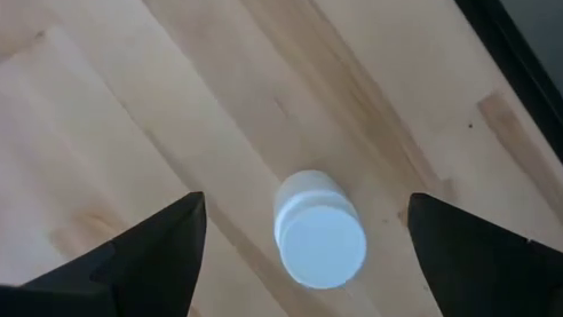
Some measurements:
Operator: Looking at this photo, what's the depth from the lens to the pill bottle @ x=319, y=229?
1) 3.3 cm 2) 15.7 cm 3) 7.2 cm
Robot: 2) 15.7 cm
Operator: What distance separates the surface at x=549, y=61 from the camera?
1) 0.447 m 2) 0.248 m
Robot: 2) 0.248 m
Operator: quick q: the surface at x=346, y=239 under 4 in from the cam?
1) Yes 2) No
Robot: 2) No
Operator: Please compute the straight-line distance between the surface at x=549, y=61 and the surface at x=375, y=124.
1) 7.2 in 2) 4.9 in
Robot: 2) 4.9 in
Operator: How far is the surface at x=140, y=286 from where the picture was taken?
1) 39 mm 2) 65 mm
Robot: 2) 65 mm
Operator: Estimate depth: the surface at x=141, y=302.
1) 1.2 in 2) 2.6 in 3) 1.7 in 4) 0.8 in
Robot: 2) 2.6 in
